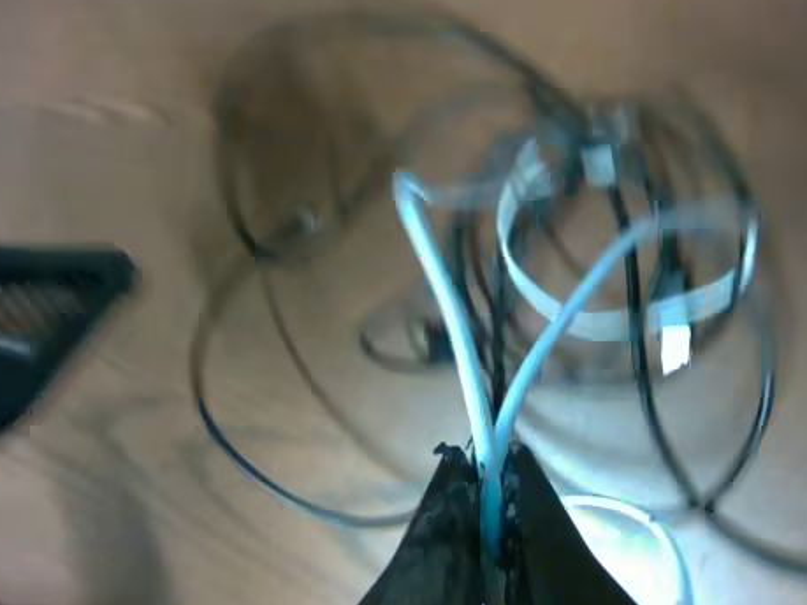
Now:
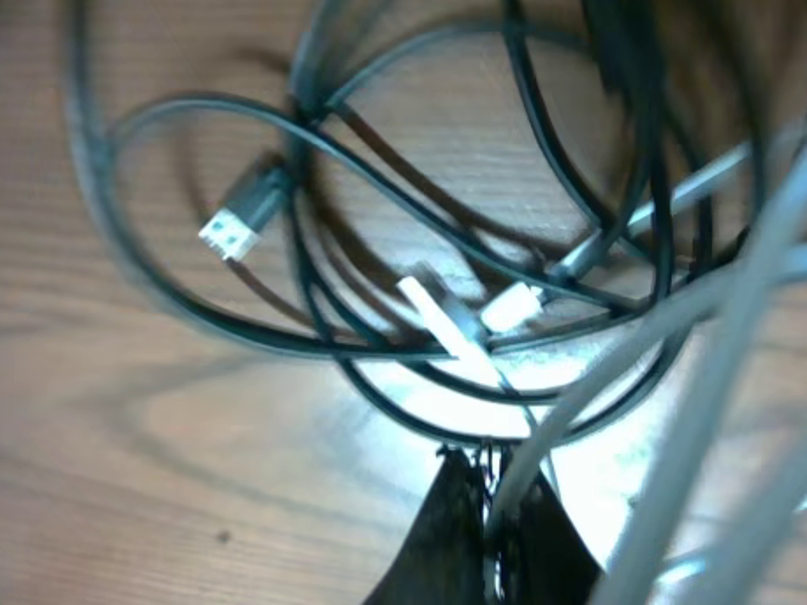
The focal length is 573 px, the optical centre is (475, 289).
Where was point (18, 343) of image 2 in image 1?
[293, 454]
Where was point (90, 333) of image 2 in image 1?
[344, 460]
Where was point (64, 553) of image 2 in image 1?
out of view
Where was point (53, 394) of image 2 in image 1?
[301, 495]
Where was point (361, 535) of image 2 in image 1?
out of view
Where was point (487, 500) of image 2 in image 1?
on the gripper
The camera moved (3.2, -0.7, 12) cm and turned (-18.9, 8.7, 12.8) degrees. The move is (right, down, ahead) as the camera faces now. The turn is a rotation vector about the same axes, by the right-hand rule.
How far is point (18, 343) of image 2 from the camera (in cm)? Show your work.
Same point in image 1: (293, 454)
Lens distortion: small
Without the rotation = (293, 454) rotated by (18.9, -8.7, -12.8) degrees = (225, 311)
Shift in x = 225 - 18 = 207 px
Pixels from centre = 225 - 475 = -250 px
Depth = (focal length · move right - pixels from centre · move ahead) / shift = (573 · 3.2 - (-250) · 12) / 207 = (1833.6 - (-3000)) / 207 = 4833.6 / 207 = 23.4 cm
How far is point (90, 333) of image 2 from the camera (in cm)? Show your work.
Same point in image 1: (344, 460)
Lens distortion: small
Without the rotation = (344, 460) rotated by (18.9, -8.7, -12.8) degrees = (278, 304)
Shift in x = 278 - 90 = 188 px
Pixels from centre = 278 - 475 = -197 px
Depth = (focal length · move right - pixels from centre · move ahead) / shift = (573 · 3.2 - (-197) · 12) / 188 = (1833.6 - (-2364)) / 188 = 4197.6 / 188 = 22.3 cm
